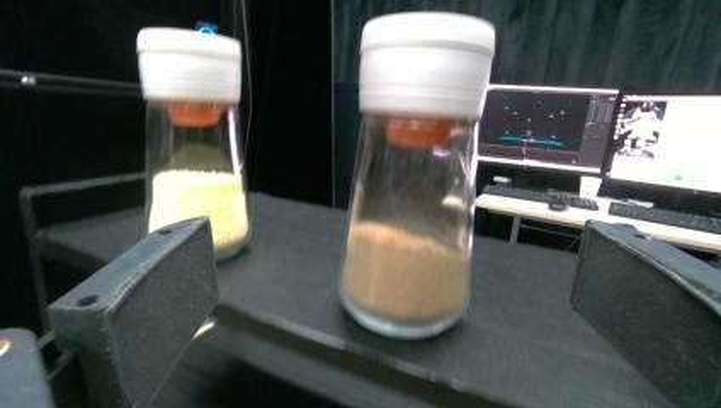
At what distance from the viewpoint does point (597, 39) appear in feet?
6.80

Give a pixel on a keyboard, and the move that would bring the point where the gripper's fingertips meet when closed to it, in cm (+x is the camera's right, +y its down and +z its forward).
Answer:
(664, 218), offset (118.7, 5.1, 133.0)

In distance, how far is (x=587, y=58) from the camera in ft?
6.93

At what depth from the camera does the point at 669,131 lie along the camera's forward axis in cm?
157.9

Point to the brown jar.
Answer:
(412, 211)

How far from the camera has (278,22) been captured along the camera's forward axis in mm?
1340

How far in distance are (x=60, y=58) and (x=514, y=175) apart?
203.7 centimetres

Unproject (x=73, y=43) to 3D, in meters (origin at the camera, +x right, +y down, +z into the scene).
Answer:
(-0.723, -0.406, 0.928)

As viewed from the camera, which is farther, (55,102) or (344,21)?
(344,21)

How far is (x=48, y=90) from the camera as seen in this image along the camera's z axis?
0.87m

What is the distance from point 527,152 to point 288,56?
132.9 centimetres

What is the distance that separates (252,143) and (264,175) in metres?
0.14

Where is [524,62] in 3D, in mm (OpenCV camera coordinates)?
(1019, -878, 2277)

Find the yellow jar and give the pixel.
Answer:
[194, 170]

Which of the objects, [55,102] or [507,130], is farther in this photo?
[507,130]

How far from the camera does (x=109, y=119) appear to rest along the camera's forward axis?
1.01 m

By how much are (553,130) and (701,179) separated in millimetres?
622

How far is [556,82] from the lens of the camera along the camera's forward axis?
2.21m

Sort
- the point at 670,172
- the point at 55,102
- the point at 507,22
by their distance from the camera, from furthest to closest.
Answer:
the point at 507,22
the point at 670,172
the point at 55,102

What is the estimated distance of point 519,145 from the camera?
6.500 feet
